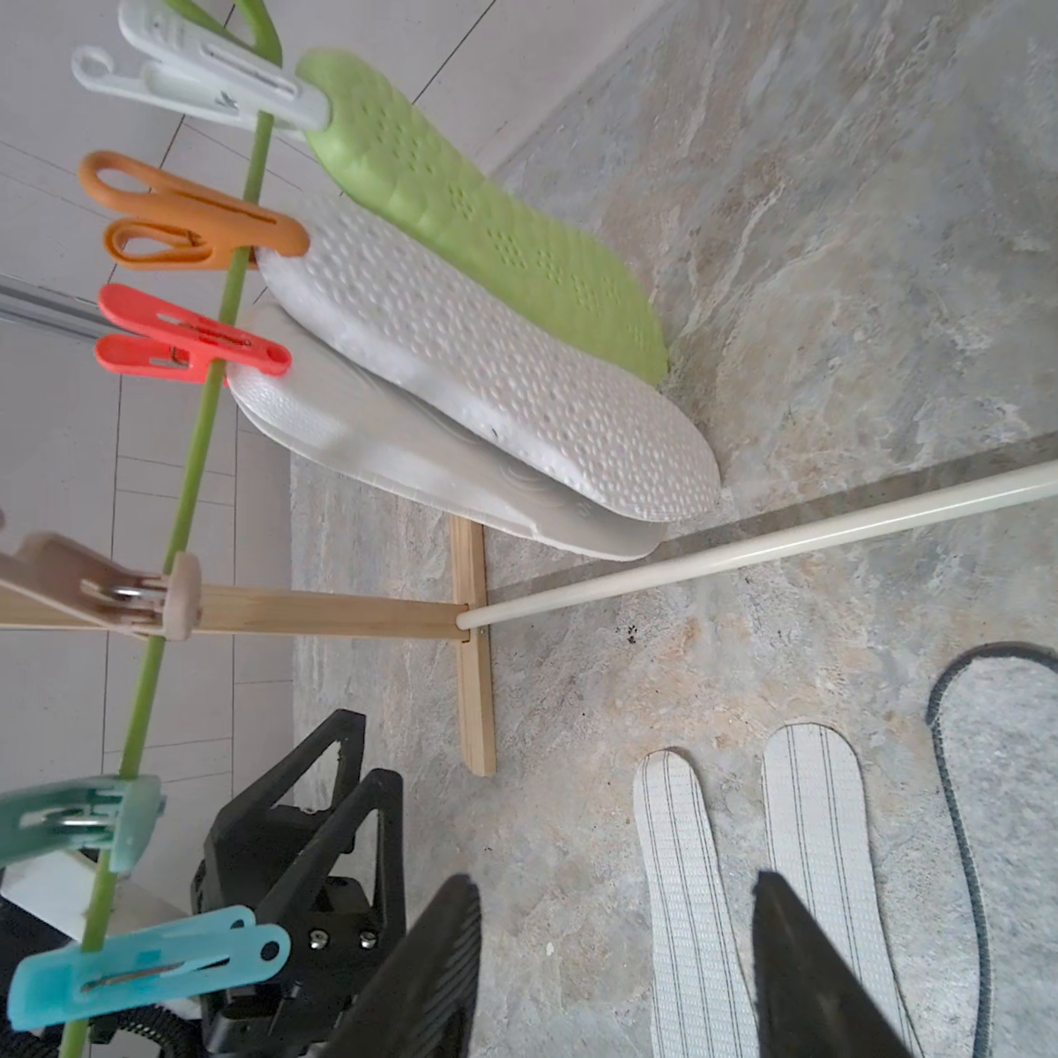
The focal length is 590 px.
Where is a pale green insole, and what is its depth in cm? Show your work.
Location: (553, 273)
Edge pixels: (333, 110), (665, 366)
Size in the image = √((665 − 333)² + (366 − 110)²) = 419 px
Real size ≈ 20.7 cm
Depth = focal length × real size / size in the image = 590 × 20.7 / 419 = 29.1 cm
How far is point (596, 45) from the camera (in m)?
0.438
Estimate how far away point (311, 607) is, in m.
0.388
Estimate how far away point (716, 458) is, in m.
0.360
